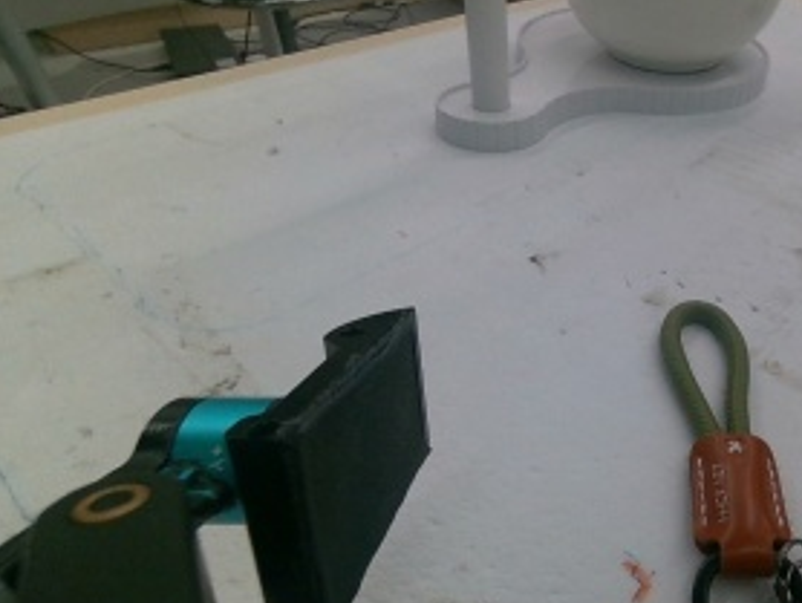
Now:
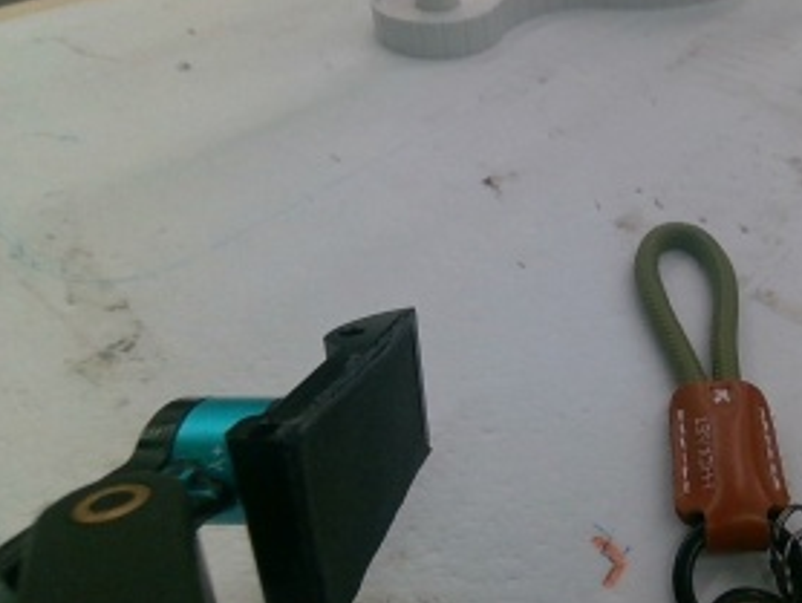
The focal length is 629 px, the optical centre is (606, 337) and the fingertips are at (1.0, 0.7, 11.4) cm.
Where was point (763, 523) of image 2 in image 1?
[768, 554]
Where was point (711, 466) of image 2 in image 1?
[726, 504]
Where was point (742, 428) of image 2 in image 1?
[752, 474]
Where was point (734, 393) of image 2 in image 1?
[745, 445]
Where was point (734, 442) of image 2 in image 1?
[745, 486]
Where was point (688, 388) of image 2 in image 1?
[705, 439]
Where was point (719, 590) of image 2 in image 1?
out of view
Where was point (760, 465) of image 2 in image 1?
[766, 506]
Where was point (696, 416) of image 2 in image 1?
[713, 463]
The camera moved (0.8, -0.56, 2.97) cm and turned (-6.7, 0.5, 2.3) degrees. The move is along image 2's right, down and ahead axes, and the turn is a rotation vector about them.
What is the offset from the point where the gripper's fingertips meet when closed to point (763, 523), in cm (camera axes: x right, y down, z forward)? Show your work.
In image 1: (768, 554)
Lens distortion: small
Without the rotation = (768, 554) rotated by (6.7, -0.5, -2.3) degrees = (764, 468)
Shift in y = 468 - 523 = -55 px
Pixels from centre = 468 - 337 = 131 px
Depth = (focal length * move down - pixels from centre * move ahead) / shift = (629 * (-0.56) - 131 * 2.97) / (-55) = (-352.24 - 389.07) / (-55) = -741.31 / (-55) = 13.5 cm
Right of the camera = (x - centre x) * depth / focal length = (763 - 606) * 13.5 / 629 = 3.4 cm
Down from the camera = (y - centre y) * depth / focal length = (523 - 337) * 13.5 / 629 = 4.0 cm
From the fingertips = (right, down, depth) - fingertips = (3.4, 4.0, 13.5) - (1.0, 0.7, 11.4) = (2.4, 3.3, 2.1) cm
Between the fingers? no
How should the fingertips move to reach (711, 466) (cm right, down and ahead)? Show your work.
In image 1: (726, 504)
Lens distortion: small
Without the rotation = (726, 504) rotated by (6.7, -0.5, -2.3) degrees = (723, 422)
Shift in y = 422 - 466 = -44 px
Pixels from centre = 422 - 337 = 85 px
Depth = (focal length * move down - pixels from centre * move ahead) / shift = (629 * (-0.56) - 85 * 2.97) / (-44) = (-352.24 - 252.45) / (-44) = -604.69 / (-44) = 13.7 cm
Right of the camera = (x - centre x) * depth / focal length = (711 - 606) * 13.7 / 629 = 2.3 cm
Down from the camera = (y - centre y) * depth / focal length = (466 - 337) * 13.7 / 629 = 2.8 cm
From the fingertips = (right, down, depth) - fingertips = (2.3, 2.8, 13.7) - (1.0, 0.7, 11.4) = (1.3, 2.1, 2.3) cm
Between the fingers? no
